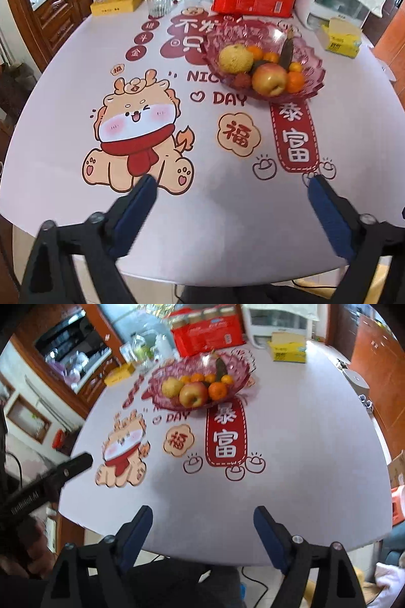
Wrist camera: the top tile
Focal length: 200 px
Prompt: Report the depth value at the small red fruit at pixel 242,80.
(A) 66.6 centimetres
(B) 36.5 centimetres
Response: B

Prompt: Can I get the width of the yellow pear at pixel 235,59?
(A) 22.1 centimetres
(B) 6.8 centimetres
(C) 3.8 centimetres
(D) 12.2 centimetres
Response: B

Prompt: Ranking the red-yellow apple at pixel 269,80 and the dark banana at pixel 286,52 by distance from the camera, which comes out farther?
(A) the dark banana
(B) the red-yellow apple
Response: A

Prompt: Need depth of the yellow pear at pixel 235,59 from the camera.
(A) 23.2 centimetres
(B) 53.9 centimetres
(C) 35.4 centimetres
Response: C

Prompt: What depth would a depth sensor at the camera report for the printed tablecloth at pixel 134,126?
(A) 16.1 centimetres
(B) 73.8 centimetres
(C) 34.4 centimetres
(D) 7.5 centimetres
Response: C

